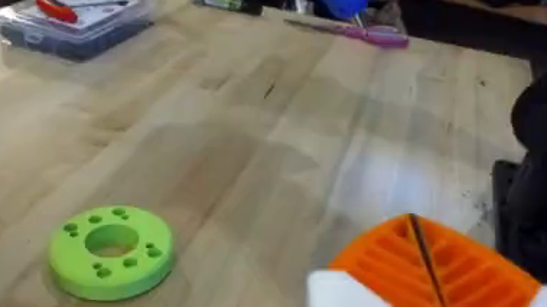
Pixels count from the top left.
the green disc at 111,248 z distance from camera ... 40 cm.
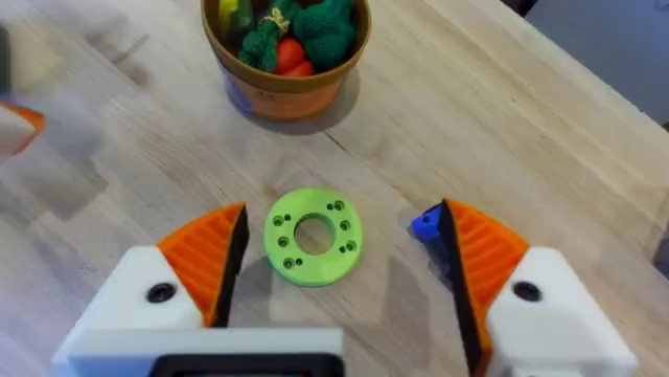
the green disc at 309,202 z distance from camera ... 35 cm.
